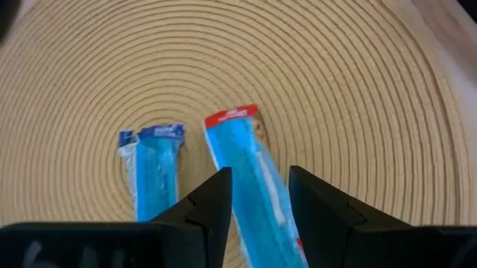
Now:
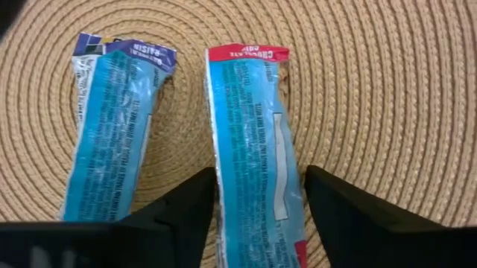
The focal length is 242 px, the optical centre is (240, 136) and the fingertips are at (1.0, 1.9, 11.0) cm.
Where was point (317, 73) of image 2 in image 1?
[282, 114]
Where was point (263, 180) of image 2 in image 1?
[260, 198]
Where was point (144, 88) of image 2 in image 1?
[168, 156]
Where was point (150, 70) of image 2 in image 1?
[169, 143]
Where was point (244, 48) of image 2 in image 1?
[227, 113]
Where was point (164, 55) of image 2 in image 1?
[176, 129]
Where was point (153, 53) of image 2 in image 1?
[168, 130]
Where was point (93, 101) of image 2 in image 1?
[139, 174]
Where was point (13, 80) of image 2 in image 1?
[83, 171]
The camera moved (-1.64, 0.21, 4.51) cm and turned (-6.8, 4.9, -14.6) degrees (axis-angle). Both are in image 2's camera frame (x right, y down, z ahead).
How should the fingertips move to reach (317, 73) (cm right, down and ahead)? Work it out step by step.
Same point in image 1: (282, 114)
Lens distortion: small
Corrected for the turn = (282, 114) rotated by (6.8, -4.9, 14.6) degrees = (269, 94)
Parallax in x = 269 - 317 = -48 px
Pixels from centre = 269 - 240 = 29 px
Depth = (focal length * move right - pixels from centre * move ahead) / parallax = (242 * (-1.64) - 29 * 4.51) / (-48) = (-396.88 - 130.79) / (-48) = -527.67 / (-48) = 11.0 cm
Right of the camera = (x - centre x) * depth / focal length = (317 - 240) * 11.0 / 242 = 3.5 cm
Down from the camera = (y - centre y) * depth / focal length = (73 - 136) * 11.0 / 242 = -2.9 cm
Offset = (right, down, depth) - fingertips = (3.5, -2.9, 11.0) - (1.0, 1.9, 11.0) = (2.5, -4.8, 0.0) cm
Between the fingers? no
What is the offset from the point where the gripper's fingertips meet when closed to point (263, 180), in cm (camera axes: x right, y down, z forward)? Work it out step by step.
Same point in image 1: (260, 198)
Lens distortion: small
Corrected for the turn = (260, 198) rotated by (6.8, -4.9, 14.6) degrees = (227, 169)
Parallax in x = 227 - 263 = -36 px
Pixels from centre = 227 - 240 = -13 px
Depth = (focal length * move right - pixels from centre * move ahead) / parallax = (242 * (-1.64) - (-13) * 4.51) / (-36) = (-396.88 - (-58.63)) / (-36) = -338.25 / (-36) = 9.4 cm
Right of the camera = (x - centre x) * depth / focal length = (263 - 240) * 9.4 / 242 = 0.9 cm
Down from the camera = (y - centre y) * depth / focal length = (180 - 136) * 9.4 / 242 = 1.7 cm
Offset = (right, down, depth) - fingertips = (0.9, 1.7, 9.4) - (1.0, 1.9, 11.0) = (-0.1, -0.2, -1.6) cm
Between the fingers? yes
